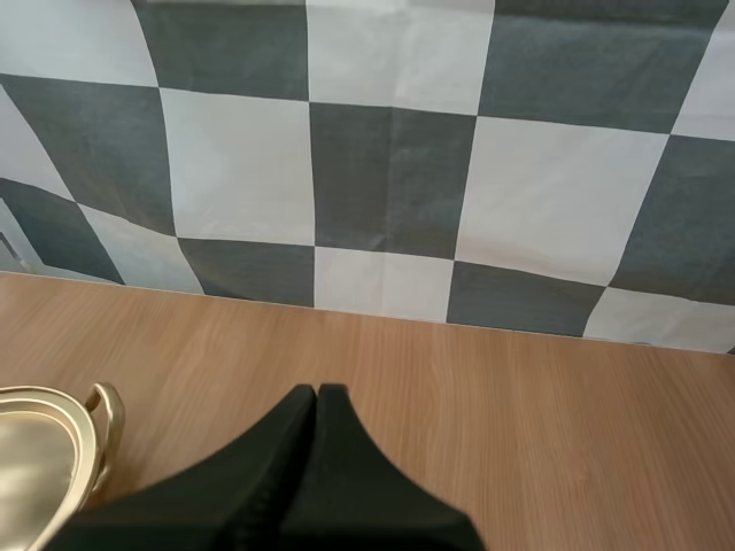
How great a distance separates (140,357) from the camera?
0.47 meters

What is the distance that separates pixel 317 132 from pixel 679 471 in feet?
1.49

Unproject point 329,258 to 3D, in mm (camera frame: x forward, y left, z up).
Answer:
(505, 47, 24)

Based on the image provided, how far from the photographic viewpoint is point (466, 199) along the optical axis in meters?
0.43

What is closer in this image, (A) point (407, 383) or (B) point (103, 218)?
(A) point (407, 383)

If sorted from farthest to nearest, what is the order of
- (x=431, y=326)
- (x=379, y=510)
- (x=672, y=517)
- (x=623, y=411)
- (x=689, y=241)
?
(x=431, y=326), (x=623, y=411), (x=689, y=241), (x=672, y=517), (x=379, y=510)

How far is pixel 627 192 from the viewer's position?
39.0 cm

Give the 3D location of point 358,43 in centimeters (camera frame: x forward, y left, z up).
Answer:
(37.7, 1.0, 20.2)

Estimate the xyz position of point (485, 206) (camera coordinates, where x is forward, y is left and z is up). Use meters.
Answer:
(0.434, -0.112, 0.072)

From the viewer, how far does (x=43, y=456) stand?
12.85 inches

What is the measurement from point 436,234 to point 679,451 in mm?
304

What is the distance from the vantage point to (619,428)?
422mm

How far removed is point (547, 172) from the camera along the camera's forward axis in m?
0.40

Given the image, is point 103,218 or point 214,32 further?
point 103,218

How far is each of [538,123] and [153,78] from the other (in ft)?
1.18

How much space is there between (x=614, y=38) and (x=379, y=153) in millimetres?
209

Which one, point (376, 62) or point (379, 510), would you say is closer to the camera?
point (379, 510)

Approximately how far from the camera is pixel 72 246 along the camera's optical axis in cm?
62.0

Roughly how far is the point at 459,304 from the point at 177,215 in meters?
0.34

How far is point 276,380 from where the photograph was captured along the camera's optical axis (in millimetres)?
456

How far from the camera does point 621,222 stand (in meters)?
0.41

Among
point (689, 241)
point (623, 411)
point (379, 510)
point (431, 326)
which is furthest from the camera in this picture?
point (431, 326)

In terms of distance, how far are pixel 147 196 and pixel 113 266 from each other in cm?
18.0
